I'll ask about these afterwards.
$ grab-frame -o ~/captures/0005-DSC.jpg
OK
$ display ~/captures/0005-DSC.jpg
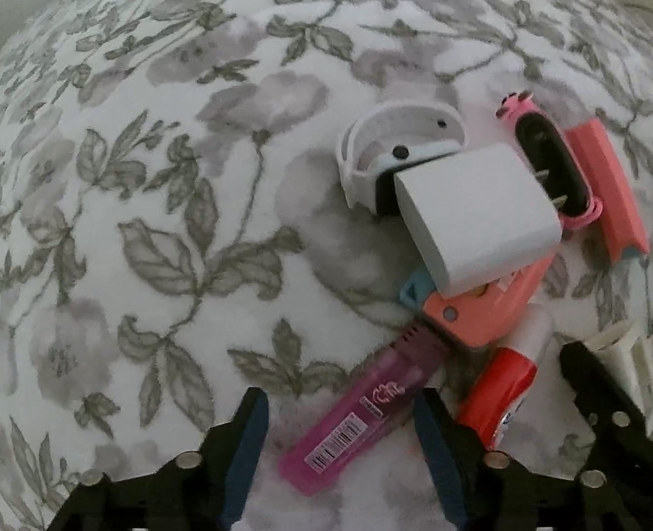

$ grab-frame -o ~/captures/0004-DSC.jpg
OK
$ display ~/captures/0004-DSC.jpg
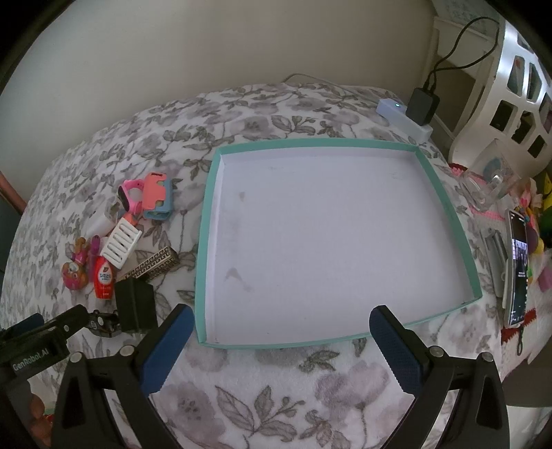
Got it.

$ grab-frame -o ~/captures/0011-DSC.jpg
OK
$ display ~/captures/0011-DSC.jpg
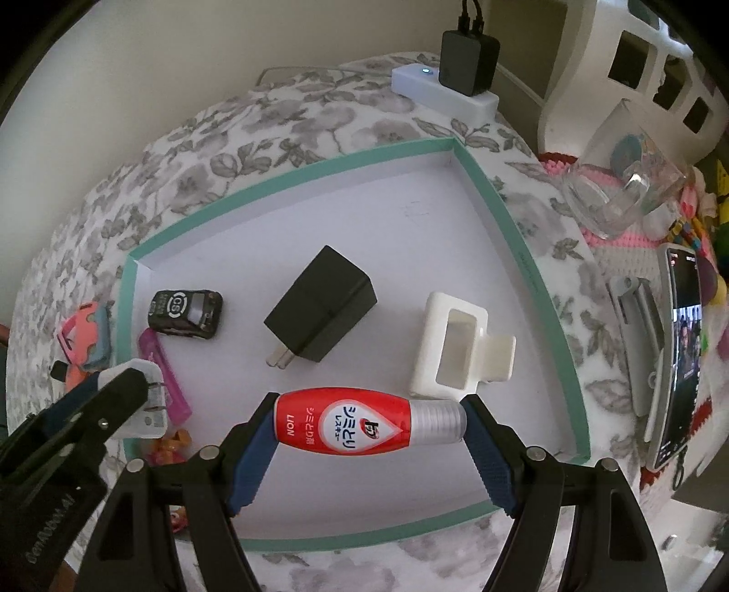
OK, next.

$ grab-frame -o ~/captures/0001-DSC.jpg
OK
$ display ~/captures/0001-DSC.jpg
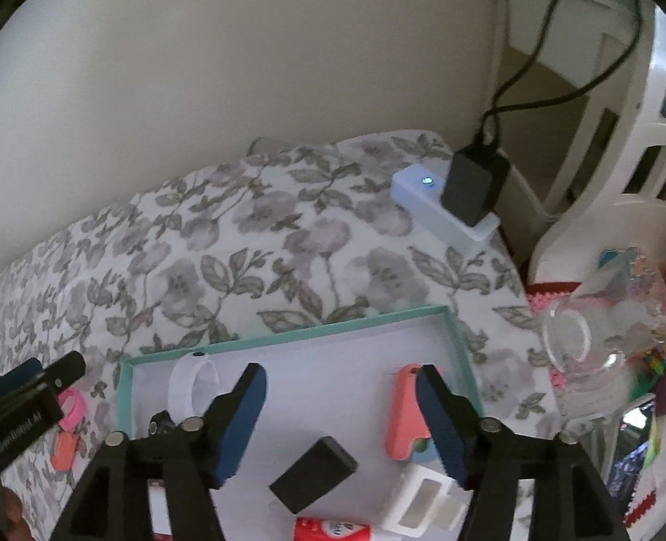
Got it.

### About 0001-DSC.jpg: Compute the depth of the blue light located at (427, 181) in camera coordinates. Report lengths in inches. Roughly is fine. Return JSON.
{"value_in": 11}

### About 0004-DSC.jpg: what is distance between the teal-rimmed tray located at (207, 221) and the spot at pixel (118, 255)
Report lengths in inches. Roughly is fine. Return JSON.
{"value_in": 4}

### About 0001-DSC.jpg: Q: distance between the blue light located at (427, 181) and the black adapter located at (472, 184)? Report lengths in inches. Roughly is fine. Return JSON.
{"value_in": 3}

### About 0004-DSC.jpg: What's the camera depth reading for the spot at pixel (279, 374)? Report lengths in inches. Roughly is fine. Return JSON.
{"value_in": 6}

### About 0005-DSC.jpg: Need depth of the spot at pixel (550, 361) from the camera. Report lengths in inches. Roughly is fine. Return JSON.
{"value_in": 5}

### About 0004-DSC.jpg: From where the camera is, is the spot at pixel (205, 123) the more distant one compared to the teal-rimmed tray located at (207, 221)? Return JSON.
{"value": true}

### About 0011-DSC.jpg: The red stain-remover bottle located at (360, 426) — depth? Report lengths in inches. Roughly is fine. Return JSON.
{"value_in": 4}

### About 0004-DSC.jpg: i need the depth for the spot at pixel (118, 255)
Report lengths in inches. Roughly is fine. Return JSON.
{"value_in": 7}

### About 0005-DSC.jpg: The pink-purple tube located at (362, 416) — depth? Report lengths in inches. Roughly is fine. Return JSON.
{"value_in": 4}

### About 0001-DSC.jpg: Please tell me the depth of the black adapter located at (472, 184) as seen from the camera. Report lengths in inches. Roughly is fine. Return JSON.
{"value_in": 8}

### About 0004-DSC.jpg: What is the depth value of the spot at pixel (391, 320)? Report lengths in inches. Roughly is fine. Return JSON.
{"value_in": 3}

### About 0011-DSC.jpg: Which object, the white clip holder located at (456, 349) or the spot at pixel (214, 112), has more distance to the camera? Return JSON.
{"value": "spot at pixel (214, 112)"}

